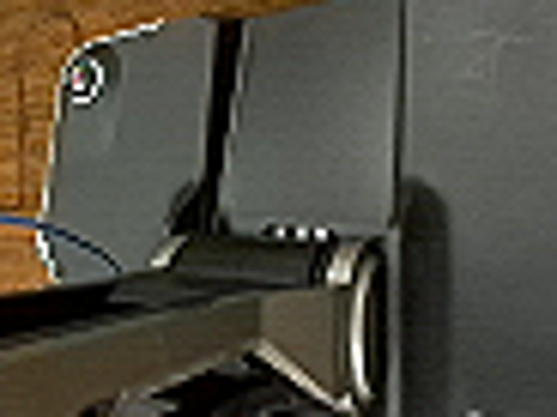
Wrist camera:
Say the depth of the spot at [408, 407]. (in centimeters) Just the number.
42.3
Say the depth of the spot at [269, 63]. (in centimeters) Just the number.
57.4
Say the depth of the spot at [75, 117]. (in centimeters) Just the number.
63.1
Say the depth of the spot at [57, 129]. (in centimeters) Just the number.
64.6
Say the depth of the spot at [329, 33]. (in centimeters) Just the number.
55.3
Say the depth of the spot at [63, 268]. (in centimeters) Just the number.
61.1
